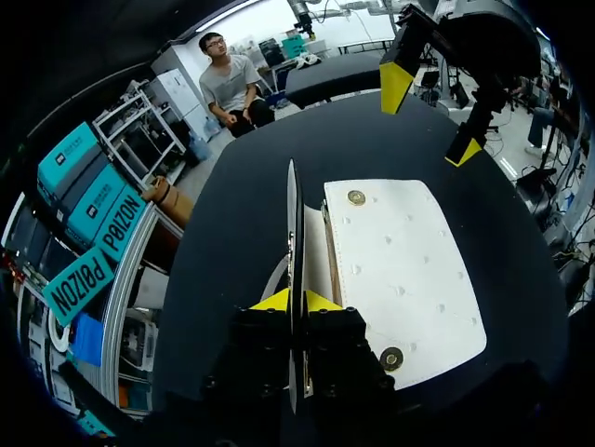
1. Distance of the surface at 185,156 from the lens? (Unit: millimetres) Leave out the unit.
3194
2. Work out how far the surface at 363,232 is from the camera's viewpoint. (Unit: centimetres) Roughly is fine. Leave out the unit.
17
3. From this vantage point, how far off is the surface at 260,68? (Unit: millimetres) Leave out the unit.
3389
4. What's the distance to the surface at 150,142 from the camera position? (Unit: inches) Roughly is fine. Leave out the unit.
92
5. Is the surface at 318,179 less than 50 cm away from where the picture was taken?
Yes
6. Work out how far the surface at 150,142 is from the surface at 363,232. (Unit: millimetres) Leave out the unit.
3521
